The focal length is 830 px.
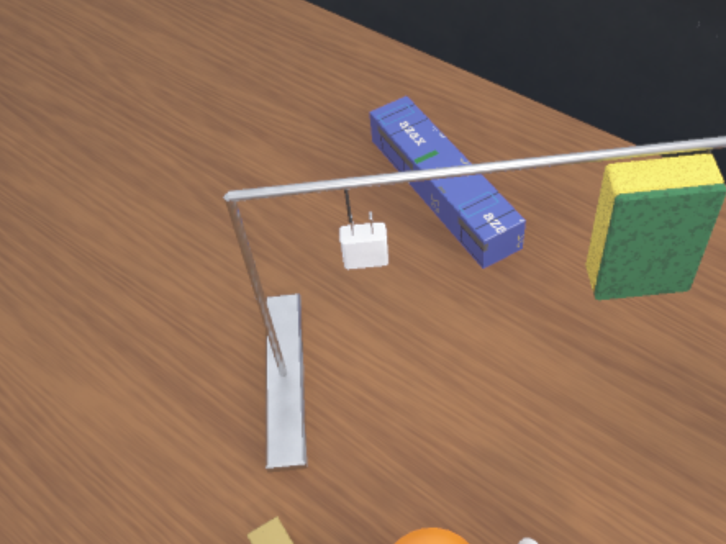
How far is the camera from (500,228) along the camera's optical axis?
69.9 centimetres

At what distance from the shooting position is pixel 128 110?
896mm

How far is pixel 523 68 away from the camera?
44.60 inches

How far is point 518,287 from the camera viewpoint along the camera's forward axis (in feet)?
2.319

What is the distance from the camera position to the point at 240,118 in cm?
87.3

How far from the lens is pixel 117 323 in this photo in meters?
0.719

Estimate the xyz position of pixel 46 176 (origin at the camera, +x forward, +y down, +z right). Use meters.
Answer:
(0.843, -0.096, -0.318)

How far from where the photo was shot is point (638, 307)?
684mm

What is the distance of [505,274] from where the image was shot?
28.22 inches

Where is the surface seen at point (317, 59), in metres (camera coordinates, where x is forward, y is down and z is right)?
(0.924, -0.233, -0.050)

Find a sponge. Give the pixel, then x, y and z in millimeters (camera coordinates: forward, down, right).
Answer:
(653, 225), at (504, -28, 177)
